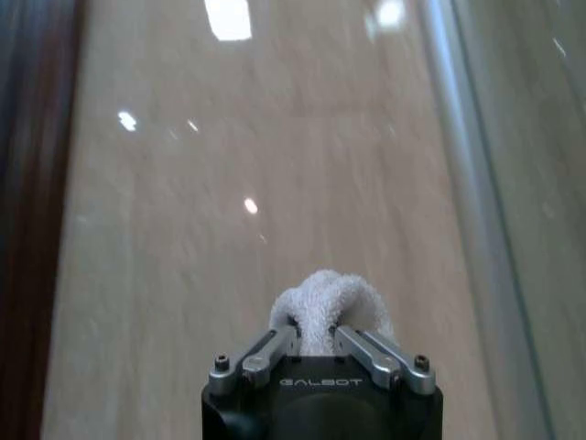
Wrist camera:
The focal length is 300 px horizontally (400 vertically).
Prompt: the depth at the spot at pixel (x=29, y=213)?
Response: around 0.353 metres

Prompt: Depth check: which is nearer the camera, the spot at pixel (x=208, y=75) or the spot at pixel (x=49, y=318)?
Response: the spot at pixel (x=49, y=318)

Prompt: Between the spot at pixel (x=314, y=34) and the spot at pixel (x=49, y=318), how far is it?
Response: around 0.443 metres

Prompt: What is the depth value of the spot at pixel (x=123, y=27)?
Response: around 0.440 metres

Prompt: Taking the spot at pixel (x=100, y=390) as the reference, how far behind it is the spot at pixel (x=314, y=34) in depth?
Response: around 0.116 metres

